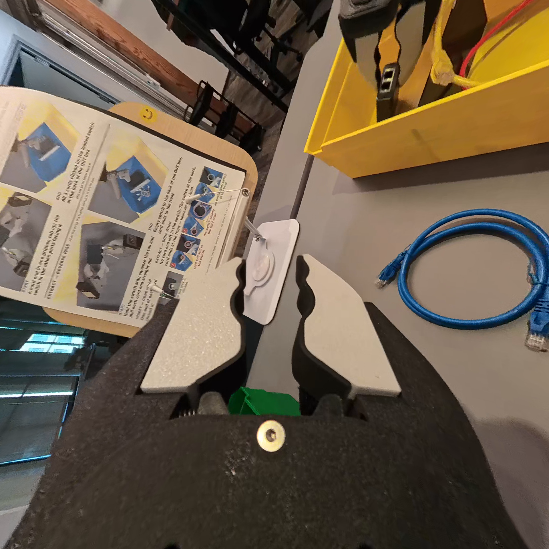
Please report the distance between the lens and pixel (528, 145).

Around 22.5 cm.

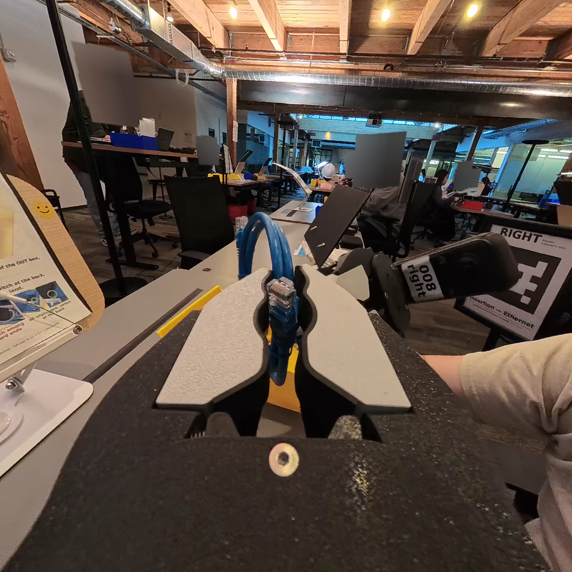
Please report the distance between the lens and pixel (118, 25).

Around 391.6 cm.

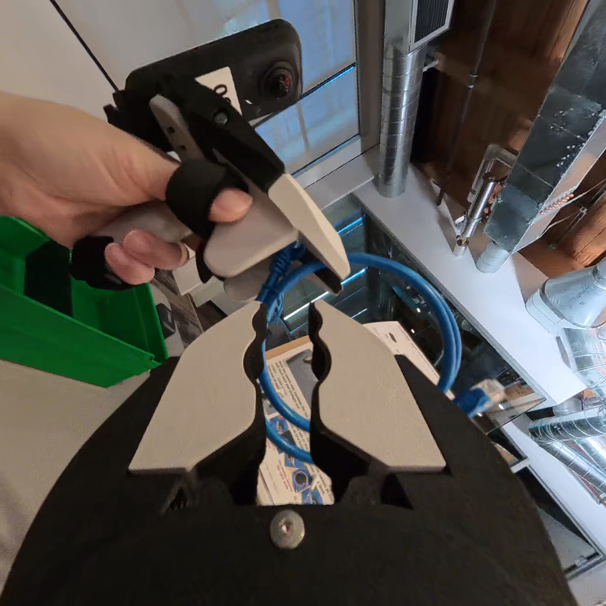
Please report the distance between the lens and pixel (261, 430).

Around 7.4 cm.

